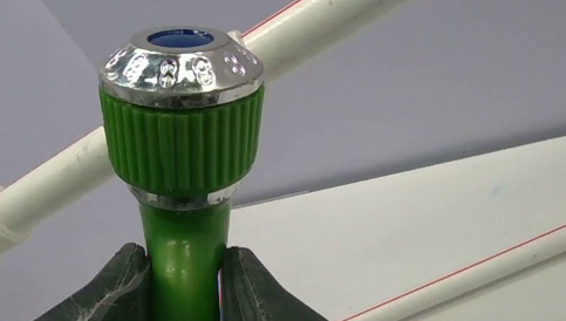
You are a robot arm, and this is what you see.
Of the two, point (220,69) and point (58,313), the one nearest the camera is point (58,313).
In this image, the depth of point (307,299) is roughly 65.0 centimeters.
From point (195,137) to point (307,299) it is 57.7 centimeters.
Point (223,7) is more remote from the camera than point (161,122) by 58.8 centimeters.
